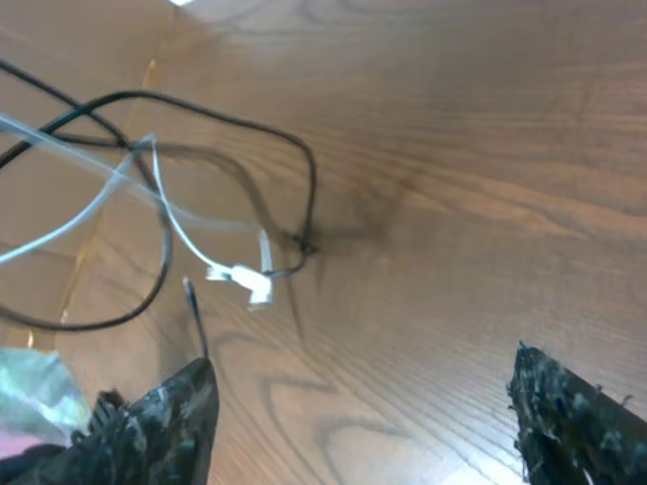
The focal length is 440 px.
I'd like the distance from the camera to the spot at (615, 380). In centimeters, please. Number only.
25

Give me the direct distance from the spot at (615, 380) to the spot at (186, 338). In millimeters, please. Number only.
508

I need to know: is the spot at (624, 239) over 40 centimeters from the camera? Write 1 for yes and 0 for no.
0

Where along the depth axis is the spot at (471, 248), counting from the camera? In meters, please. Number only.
0.34

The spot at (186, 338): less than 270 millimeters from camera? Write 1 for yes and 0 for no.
0

